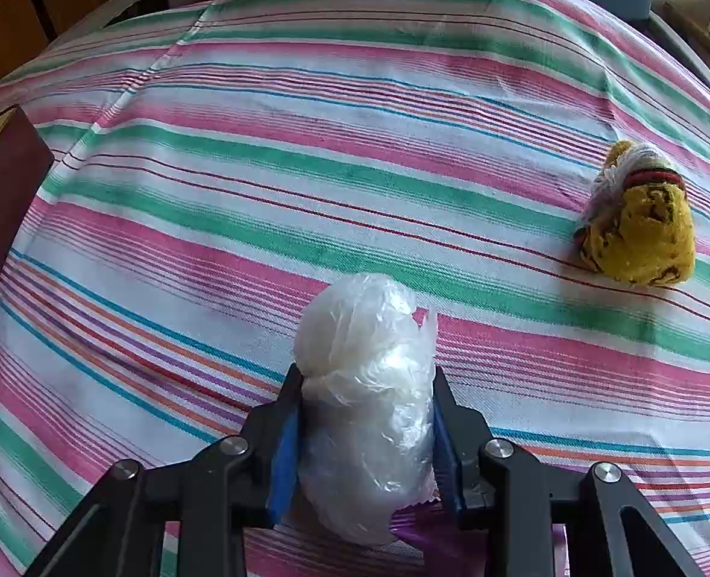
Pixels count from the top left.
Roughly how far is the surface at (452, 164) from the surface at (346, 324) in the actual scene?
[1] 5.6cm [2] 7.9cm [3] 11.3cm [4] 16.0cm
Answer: [3] 11.3cm
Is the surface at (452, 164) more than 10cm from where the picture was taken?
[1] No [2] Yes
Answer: [2] Yes
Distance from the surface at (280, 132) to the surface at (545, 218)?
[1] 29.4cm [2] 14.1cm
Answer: [2] 14.1cm
